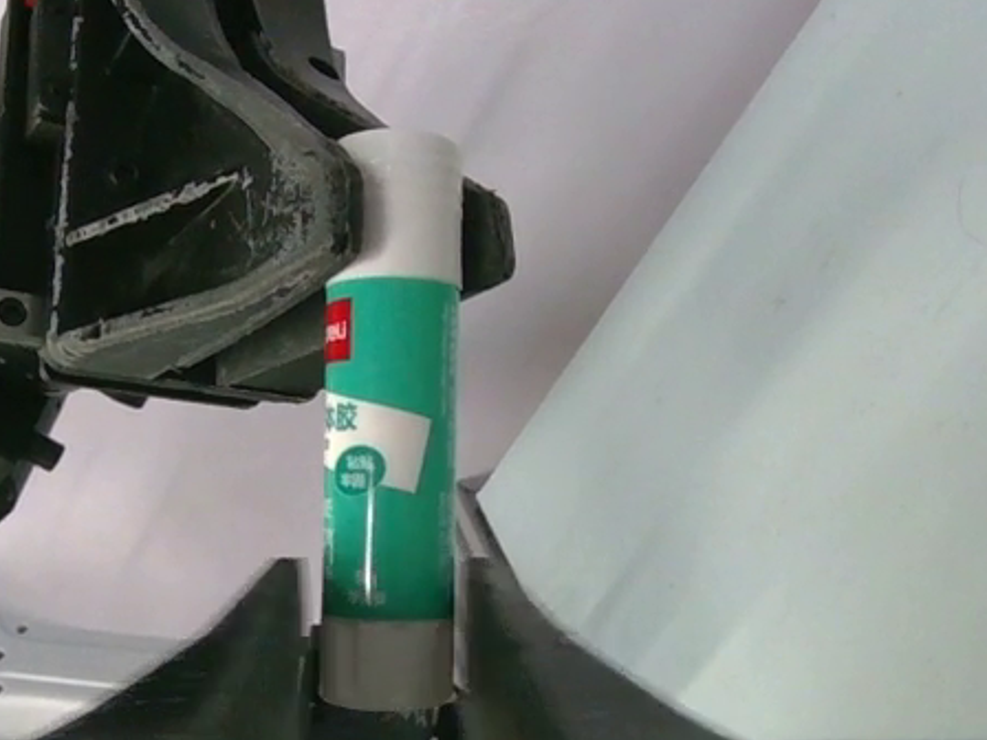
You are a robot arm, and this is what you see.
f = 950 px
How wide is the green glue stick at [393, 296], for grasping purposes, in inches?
Probably around 0.7 in.

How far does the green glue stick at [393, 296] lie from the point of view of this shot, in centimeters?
12.9 cm or so.

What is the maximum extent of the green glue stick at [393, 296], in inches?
3.1 in, roughly.

